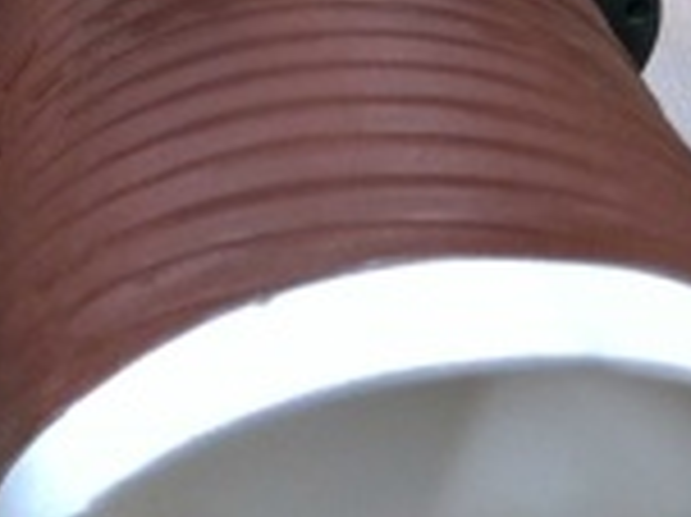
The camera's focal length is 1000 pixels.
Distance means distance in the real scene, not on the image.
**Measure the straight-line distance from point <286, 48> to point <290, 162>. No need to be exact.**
1 centimetre.

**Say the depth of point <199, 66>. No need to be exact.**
7 centimetres.

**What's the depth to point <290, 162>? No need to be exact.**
6 centimetres.

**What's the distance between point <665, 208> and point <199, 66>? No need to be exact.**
3 centimetres.

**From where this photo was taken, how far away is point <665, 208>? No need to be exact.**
7 centimetres.

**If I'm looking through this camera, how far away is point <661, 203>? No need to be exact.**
7 centimetres.

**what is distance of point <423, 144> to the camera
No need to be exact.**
6 centimetres.

